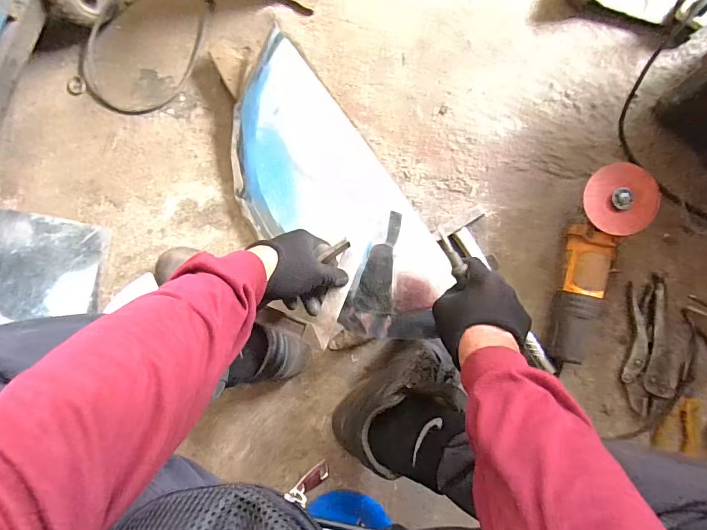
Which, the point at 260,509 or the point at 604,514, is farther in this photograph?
the point at 604,514

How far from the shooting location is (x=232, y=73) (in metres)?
0.701

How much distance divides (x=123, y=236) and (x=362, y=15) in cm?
60.0

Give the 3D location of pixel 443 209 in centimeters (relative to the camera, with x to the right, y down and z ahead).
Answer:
(15.0, -9.4, 69.7)

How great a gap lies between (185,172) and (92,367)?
1.891 ft

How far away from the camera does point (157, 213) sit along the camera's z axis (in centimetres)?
75.2

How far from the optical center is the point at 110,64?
0.758 metres

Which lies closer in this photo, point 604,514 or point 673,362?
point 604,514

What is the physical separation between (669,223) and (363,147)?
485mm

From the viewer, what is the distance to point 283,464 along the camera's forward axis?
0.702 meters

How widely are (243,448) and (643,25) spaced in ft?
3.218

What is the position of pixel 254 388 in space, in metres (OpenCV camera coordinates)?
(-0.177, 0.218, 0.710)

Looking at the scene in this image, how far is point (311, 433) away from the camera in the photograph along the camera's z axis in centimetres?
70.1

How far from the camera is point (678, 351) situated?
0.637 m

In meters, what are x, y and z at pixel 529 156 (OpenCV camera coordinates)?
(0.289, -0.180, 0.689)

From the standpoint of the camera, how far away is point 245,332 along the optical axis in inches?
15.23

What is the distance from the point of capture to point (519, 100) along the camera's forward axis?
698 mm

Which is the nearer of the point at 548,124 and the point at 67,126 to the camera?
the point at 548,124

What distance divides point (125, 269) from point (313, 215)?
386 mm

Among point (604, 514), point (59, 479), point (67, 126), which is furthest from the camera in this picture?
point (67, 126)

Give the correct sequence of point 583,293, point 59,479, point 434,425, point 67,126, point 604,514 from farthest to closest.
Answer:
point 67,126
point 583,293
point 434,425
point 604,514
point 59,479

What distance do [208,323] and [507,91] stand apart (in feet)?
2.063

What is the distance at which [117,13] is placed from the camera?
0.760 metres
